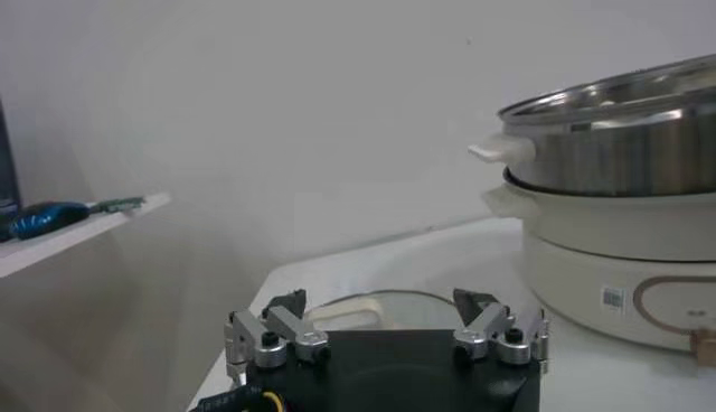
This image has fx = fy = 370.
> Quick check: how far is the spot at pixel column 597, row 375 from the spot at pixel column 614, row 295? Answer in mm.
The distance is about 71 mm.
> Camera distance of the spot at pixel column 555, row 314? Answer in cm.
The camera is 40.2 cm from the spot at pixel column 555, row 314.
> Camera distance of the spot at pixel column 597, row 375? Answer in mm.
The spot at pixel column 597, row 375 sits about 314 mm away.
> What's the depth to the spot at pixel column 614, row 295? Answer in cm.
It's about 31.9 cm away.
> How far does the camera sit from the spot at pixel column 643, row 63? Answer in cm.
Roughly 63.6 cm.
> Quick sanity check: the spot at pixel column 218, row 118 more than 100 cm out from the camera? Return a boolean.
False
